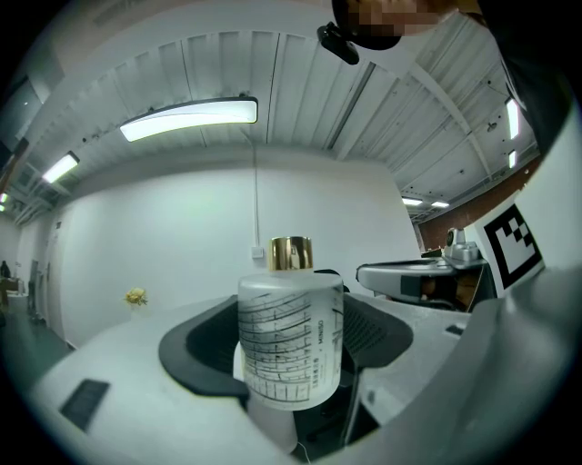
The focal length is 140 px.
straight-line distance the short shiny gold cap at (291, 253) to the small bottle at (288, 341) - 6.1 cm
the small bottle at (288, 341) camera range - 7.7 cm
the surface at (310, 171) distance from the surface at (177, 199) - 136.9 cm
